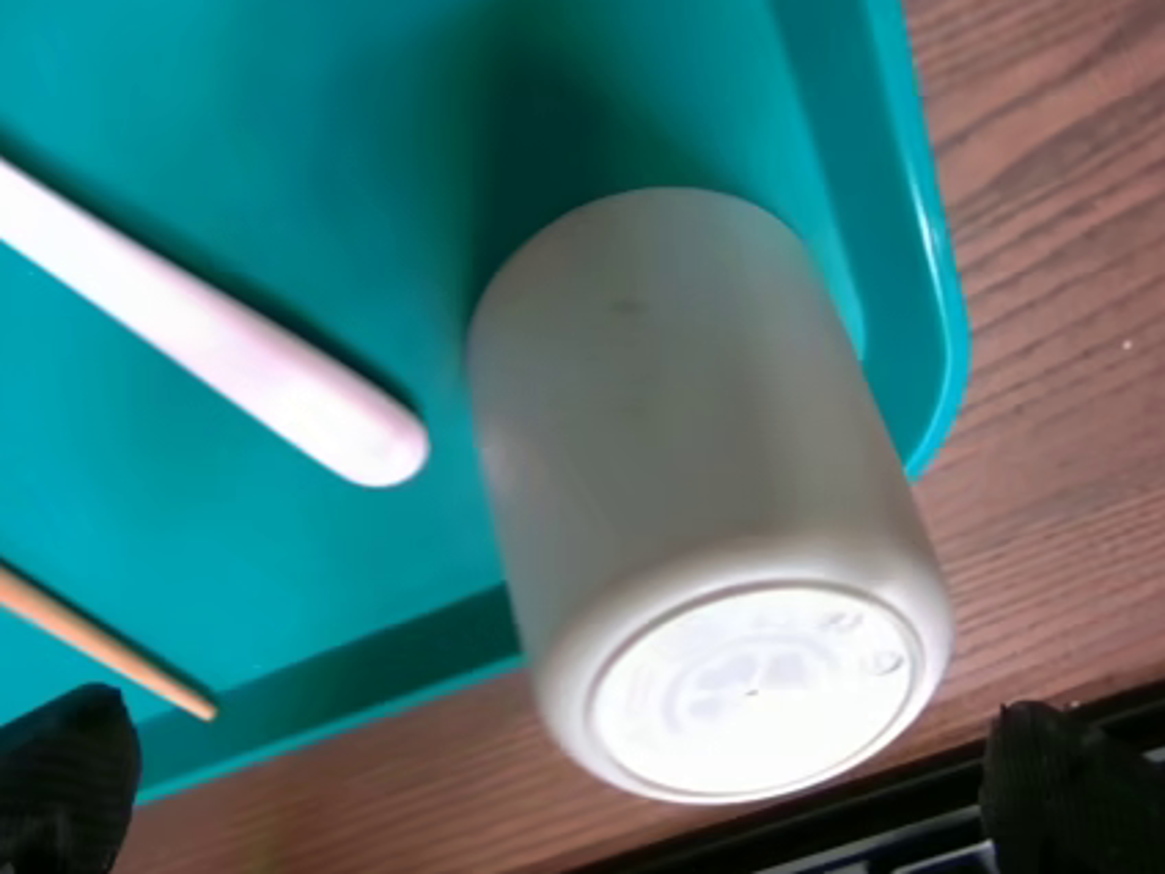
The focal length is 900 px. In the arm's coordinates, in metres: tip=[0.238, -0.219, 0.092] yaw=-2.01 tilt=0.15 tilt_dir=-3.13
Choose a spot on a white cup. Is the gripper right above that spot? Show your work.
White cup: at (734, 608)
Where the gripper would land: (542, 544)
Offset right in the image: about 0.022 m
Offset up in the image: about 0.002 m
Image right, in the arm's axes = (cos(yaw), sin(yaw)) = (cos(-2.01), sin(-2.01)) = (-0.425, -0.905)
Image up, in the arm's axes = (-sin(yaw), cos(yaw)) = (0.905, -0.425)
Move = offset right * image right + offset up * image up = 0.022 * (-0.425, -0.905) + 0.002 * (0.905, -0.425) = (-0.008, -0.021) m
New position = tip + move = (0.238, -0.219) + (-0.008, -0.021) = (0.230, -0.240) m
Length of the move = sqrt((-0.008)^2 + (-0.021)^2) = 0.022 m
Lined up (within 0.02 m)? 0.022 >= 0.02, so no
